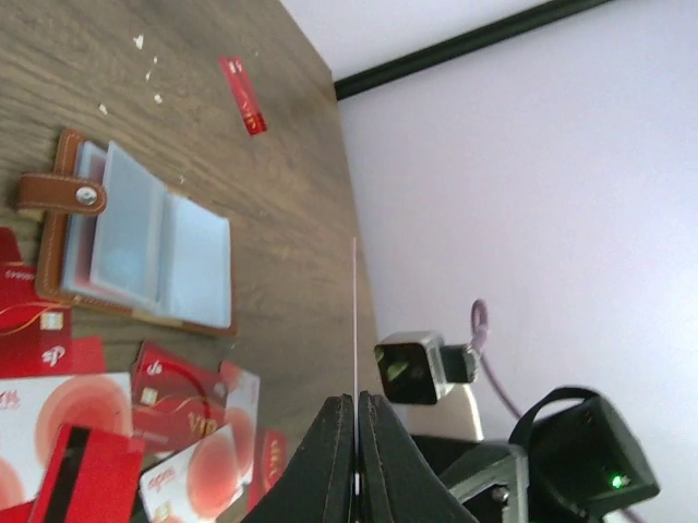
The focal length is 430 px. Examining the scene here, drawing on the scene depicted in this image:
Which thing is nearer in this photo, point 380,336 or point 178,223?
point 178,223

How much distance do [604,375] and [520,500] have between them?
1.841ft

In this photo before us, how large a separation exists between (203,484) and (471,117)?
0.75 metres

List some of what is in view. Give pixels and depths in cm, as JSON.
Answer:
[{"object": "wooden table", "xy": [289, 147], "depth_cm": 56.7}]

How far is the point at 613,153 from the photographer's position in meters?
0.71

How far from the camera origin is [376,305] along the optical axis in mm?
813

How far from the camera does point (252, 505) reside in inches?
13.20

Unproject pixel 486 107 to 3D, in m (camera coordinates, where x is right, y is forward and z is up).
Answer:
(0.251, 0.799, 0.297)

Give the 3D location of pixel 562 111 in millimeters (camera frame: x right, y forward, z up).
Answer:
(370, 752, 273)

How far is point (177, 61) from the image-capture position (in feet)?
1.23

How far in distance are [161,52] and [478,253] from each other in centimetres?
58.3

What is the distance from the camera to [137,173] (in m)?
0.28

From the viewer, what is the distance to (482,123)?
79.7 cm

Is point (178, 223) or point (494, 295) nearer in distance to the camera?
point (178, 223)

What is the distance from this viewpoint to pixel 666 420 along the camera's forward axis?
637 millimetres

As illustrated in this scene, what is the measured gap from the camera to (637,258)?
68.0 cm

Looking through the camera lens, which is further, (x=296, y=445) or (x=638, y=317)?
(x=638, y=317)

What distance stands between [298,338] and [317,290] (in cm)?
9.6
